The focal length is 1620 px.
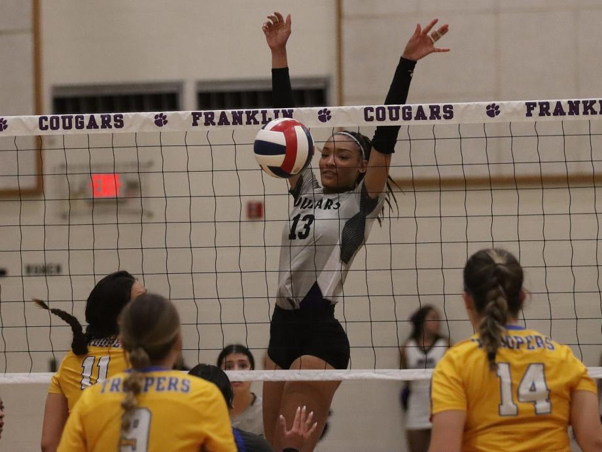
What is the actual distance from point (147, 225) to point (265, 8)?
241 centimetres

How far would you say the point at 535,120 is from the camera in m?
8.74

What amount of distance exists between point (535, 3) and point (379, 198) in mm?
7122

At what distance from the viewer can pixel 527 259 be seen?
14.7 meters

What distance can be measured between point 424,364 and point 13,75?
513 centimetres

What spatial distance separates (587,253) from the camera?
49.0 ft

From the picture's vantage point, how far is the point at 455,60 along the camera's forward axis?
15287mm

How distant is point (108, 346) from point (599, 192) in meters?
9.00

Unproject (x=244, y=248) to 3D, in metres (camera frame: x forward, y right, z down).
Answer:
(15.36, -0.54, 0.21)

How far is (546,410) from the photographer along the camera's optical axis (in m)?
4.80

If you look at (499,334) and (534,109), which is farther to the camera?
(534,109)

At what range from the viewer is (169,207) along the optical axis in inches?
614

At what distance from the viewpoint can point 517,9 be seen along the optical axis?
15215mm

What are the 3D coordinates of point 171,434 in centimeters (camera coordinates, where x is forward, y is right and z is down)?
(461, -37, 59)

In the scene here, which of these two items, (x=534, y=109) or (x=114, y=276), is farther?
(x=534, y=109)

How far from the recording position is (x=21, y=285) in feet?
52.2

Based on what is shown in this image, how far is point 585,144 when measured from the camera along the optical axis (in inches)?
590

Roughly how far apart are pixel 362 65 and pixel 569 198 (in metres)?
2.35

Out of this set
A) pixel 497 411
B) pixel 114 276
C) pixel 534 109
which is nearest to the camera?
pixel 497 411

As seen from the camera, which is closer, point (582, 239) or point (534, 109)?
point (534, 109)

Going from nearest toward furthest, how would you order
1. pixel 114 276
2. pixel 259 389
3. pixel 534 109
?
1. pixel 114 276
2. pixel 534 109
3. pixel 259 389

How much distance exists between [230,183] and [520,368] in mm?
10611

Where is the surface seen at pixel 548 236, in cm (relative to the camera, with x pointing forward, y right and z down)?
(1511, 231, 9)
